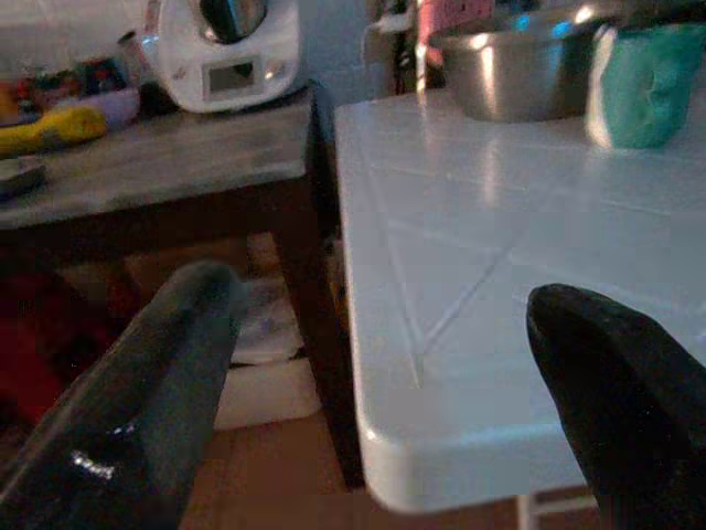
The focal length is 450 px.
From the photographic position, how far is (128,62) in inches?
38.59

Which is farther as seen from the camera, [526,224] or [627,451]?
[526,224]

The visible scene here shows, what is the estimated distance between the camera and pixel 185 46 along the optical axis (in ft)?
2.76

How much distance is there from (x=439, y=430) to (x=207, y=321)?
126 mm

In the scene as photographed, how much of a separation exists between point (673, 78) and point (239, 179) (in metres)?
0.41

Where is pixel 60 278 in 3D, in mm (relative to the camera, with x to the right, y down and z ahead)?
(-603, 27, 912)

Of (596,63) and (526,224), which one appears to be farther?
(596,63)

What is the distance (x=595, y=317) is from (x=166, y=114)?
3.497ft

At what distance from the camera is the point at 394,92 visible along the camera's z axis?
1.04 meters

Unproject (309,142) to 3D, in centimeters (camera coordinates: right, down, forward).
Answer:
(-6.2, -16.4, 60.5)

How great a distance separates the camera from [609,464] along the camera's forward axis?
0.07 m

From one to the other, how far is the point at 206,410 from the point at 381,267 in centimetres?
21.7

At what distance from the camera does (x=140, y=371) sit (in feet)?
0.21

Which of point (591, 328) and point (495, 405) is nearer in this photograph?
point (591, 328)

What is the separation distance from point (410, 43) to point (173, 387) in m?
0.83

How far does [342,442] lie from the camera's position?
2.664 feet

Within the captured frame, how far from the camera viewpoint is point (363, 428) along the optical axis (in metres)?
0.19

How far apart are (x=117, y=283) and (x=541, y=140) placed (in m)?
0.94

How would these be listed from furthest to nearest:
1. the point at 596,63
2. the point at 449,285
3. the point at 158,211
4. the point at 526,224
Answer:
the point at 158,211
the point at 596,63
the point at 526,224
the point at 449,285

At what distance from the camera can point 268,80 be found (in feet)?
2.66

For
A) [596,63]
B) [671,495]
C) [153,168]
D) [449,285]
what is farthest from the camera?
[153,168]

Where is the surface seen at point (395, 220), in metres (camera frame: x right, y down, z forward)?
(0.031, -0.035, 0.349)

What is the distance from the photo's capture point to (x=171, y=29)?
84.4 cm
